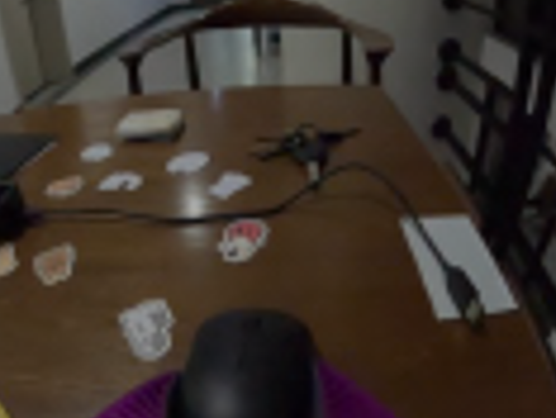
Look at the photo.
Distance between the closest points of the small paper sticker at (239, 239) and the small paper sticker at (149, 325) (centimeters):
5.0
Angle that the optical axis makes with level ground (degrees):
35
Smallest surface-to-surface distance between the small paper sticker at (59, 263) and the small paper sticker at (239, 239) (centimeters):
10.7
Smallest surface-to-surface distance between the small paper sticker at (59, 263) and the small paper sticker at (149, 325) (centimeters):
6.2
